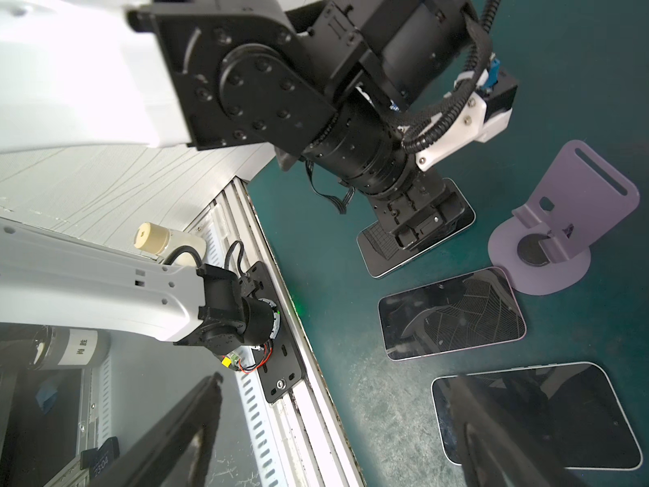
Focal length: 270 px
[INFO] Euclidean distance pixel (284, 306) to pixel (304, 235) (centimeters): 11.2
[INFO] depth reading for pixel (355, 317) (centimeters): 36.5
[INFO] pixel (304, 235) camera depth (centimeters): 45.7
[INFO] far object pixel (498, 196) vs pixel (284, 306): pixel (284, 306)
